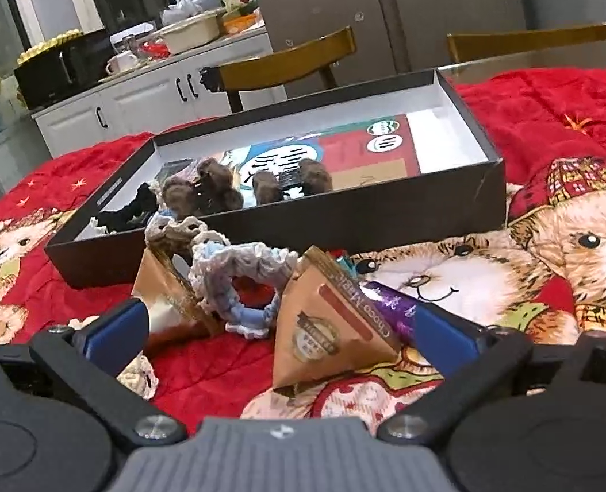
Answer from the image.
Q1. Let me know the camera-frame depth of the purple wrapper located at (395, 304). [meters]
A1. 0.192 m

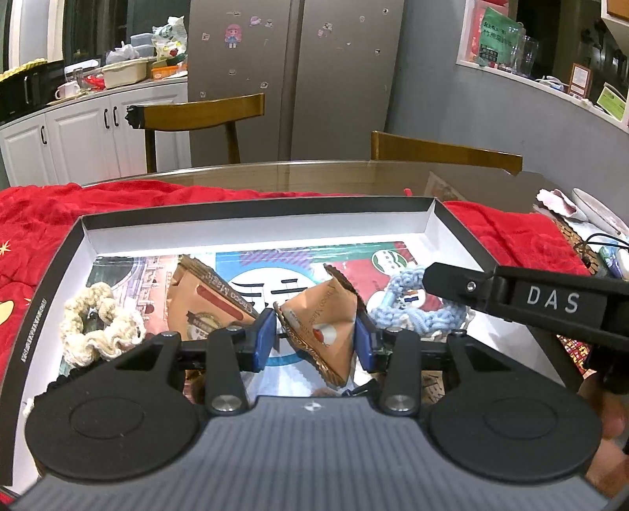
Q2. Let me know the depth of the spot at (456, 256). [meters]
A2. 0.234 m

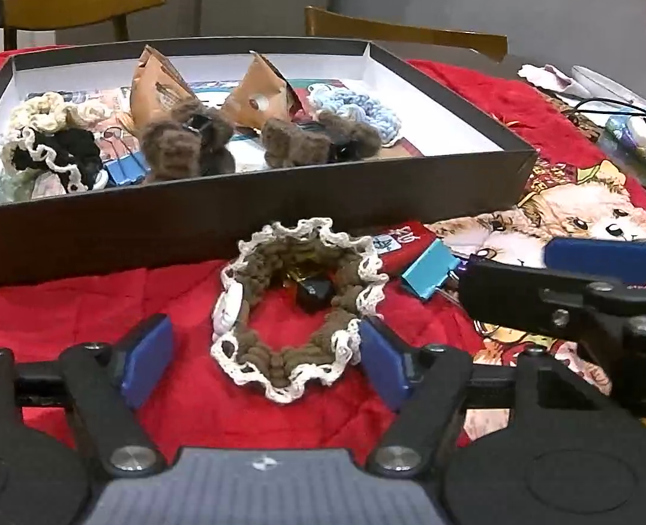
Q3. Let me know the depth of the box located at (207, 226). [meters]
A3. 0.182 m

